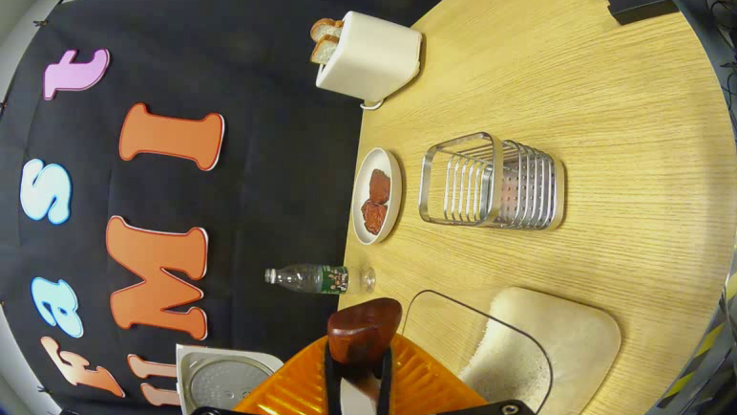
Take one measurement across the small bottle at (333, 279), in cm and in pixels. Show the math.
Real size ~ 21.7 cm
Opposite edges: (265, 275), (374, 282)
Size in pixels = sqrt((374 - 265)**2 + (282 - 275)**2) = 109 px
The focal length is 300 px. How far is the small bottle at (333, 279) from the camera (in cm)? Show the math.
Distance from the camera = focal length * real size / size in pixels = 300 * 21.7 / 109 = 59.7 cm
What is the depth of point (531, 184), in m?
0.206
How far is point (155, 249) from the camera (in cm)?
67.7
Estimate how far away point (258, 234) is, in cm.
77.7
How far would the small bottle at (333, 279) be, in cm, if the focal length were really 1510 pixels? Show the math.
Distance from the camera = focal length * real size / size in pixels = 1510 * 21.7 / 109 = 300.6 cm
